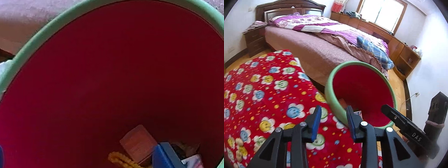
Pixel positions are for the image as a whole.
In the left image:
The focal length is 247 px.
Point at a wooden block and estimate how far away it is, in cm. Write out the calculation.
Position in the image: (137, 143)
Opposite edges: (127, 154), (150, 134)
Size in pixels = √((150 - 127)² + (154 - 134)²) = 30 px
Physical size ≈ 4.5 cm
Depth = focal length × physical size / size in pixels = 247 × 4.5 / 30 = 37.0 cm
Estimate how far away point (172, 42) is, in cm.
23.1
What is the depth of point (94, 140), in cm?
35.1
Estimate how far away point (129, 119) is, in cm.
35.8
